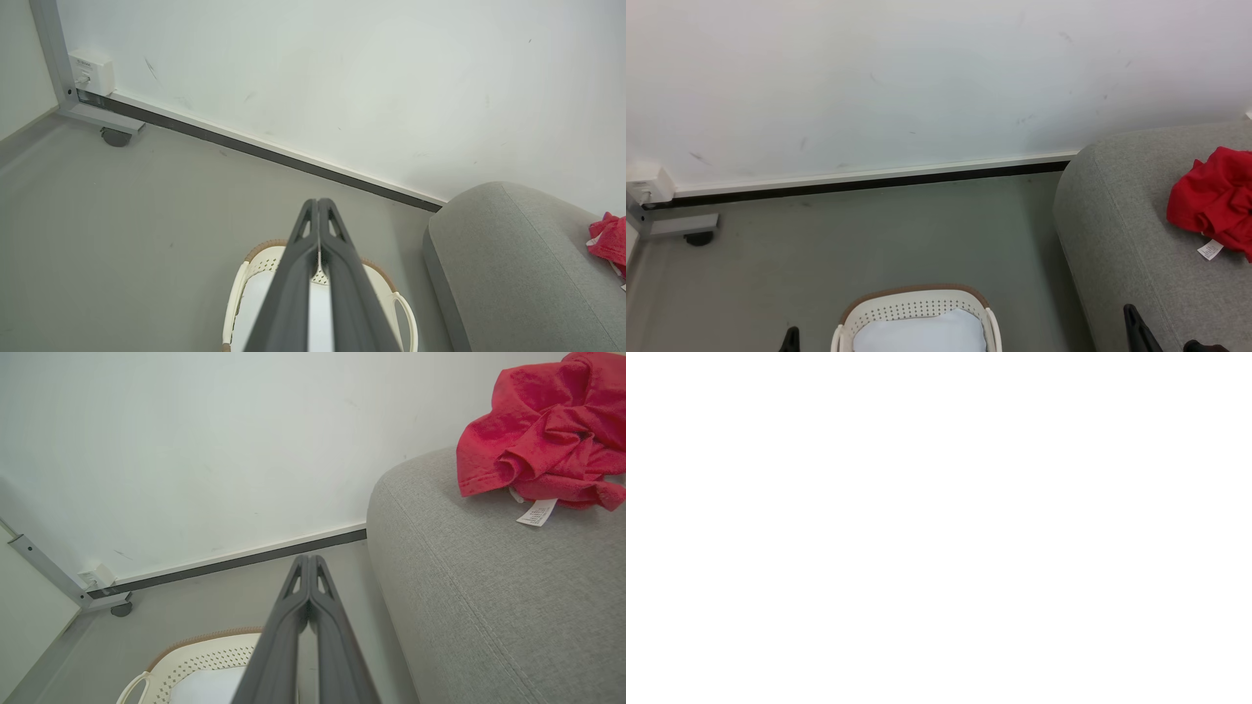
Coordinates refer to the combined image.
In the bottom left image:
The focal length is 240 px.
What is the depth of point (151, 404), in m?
0.59
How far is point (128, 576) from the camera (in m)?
0.93
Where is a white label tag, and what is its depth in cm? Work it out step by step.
Position in the image: (535, 513)
Endpoints: (527, 525), (552, 499)
Size in pixels = √((552 - 527)² + (525 - 499)²) = 36 px
Real size ≈ 3.3 cm
Distance = focal length × real size / size in pixels = 240 × 3.3 / 36 = 22.0 cm
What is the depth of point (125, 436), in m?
0.63
